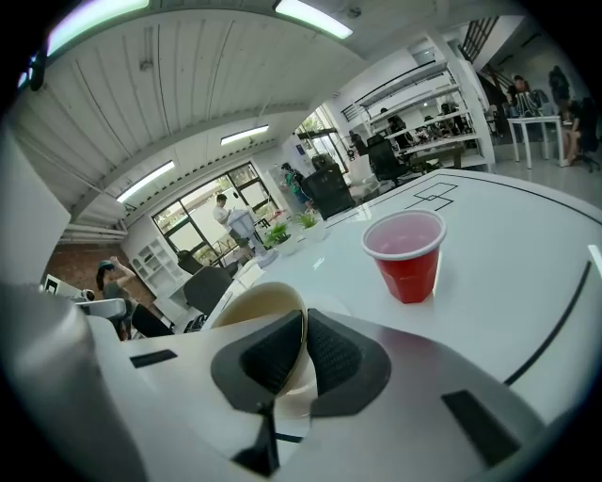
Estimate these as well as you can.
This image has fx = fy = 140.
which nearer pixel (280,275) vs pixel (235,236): Pixel (280,275).
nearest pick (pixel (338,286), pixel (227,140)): Pixel (338,286).
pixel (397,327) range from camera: 4 inches.
